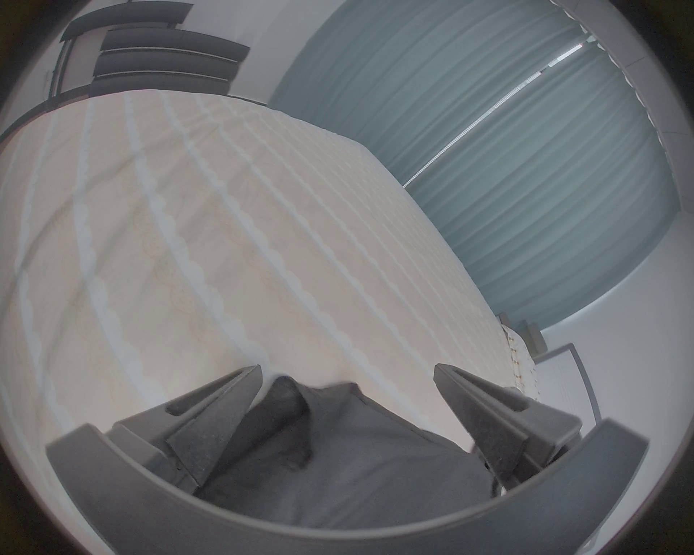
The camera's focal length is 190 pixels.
camera to the point at (500, 186) distance pls
(in mm)
=> 951mm
camera to the point at (278, 295) distance pls
(in mm)
=> 172mm
camera to the point at (442, 171) distance pls
(in mm)
=> 1100mm
camera to the point at (380, 324) distance pls
(in mm)
=> 243mm
camera to the point at (304, 366) distance pls
(in mm)
=> 153mm
camera to the point at (304, 232) distance pls
(in mm)
=> 239mm
What's the depth to the point at (303, 199), in mm?
=> 277mm
What distance is there between the point at (380, 324) and the point at (442, 171), in mm?
=> 1318mm
